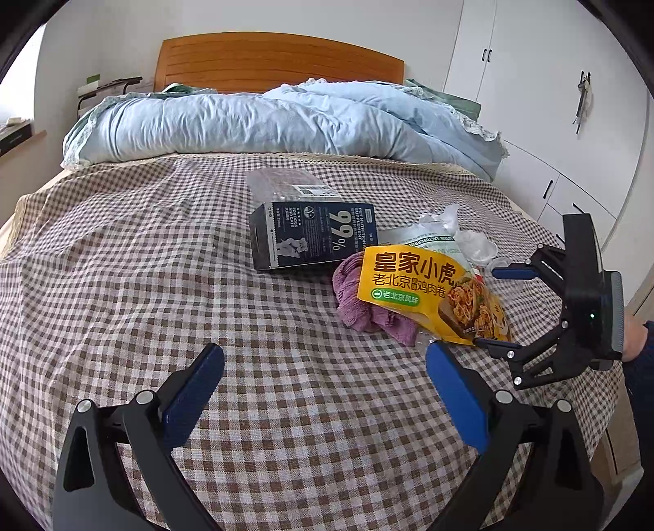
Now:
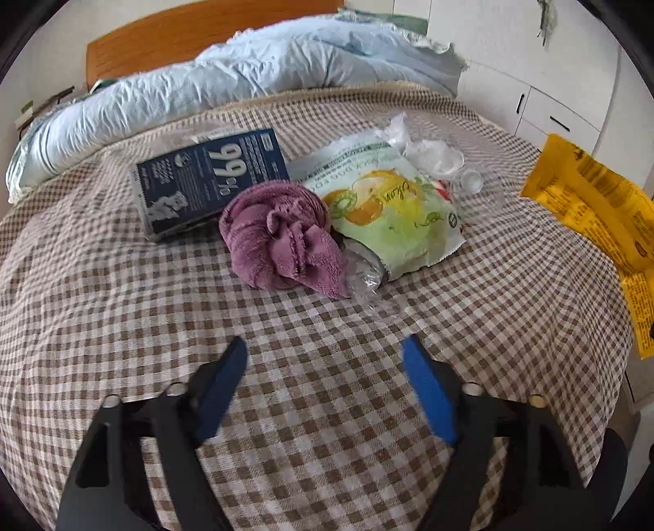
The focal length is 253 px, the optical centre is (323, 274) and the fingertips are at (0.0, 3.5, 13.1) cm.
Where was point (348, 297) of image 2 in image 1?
[413, 346]
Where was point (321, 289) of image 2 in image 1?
[398, 336]
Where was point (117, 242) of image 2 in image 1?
[219, 258]
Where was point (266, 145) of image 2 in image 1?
[368, 218]
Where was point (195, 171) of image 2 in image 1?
[317, 225]
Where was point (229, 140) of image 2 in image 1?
[343, 207]
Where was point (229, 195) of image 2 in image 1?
[339, 252]
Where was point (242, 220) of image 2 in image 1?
[355, 276]
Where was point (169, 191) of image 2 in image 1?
[296, 235]
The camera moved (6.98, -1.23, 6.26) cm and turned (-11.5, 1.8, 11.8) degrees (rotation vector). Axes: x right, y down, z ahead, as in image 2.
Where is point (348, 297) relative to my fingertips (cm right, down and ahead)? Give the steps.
In image 1: (413, 346)
Lens distortion: too large to triangulate
Estimated depth ≈ 17.6 cm
Right of the camera = (x - centre x) × depth / focal length = (348 - 323) × 17.6 / 253 = 1.7 cm
Down from the camera = (y - centre y) × depth / focal length = (297 - 274) × 17.6 / 253 = 1.6 cm
From the fingertips = (right, down, depth) - fingertips = (1.7, 1.6, 17.6) - (0.0, 3.5, 13.1) = (1.7, -1.9, 4.5) cm
Would the fingertips close on that exact spot? no
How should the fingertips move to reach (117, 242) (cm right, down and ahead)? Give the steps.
In image 1: (219, 258)
Lens distortion: too large to triangulate
Estimated depth ≈ 17.5 cm
Right of the camera ≈ -19.1 cm
Down from the camera ≈ -3.0 cm
From the fingertips = (right, down, depth) - fingertips = (-19.1, -3.0, 17.5) - (0.0, 3.5, 13.1) = (-19.1, -6.5, 4.4) cm
Would the fingertips close on that exact spot? no
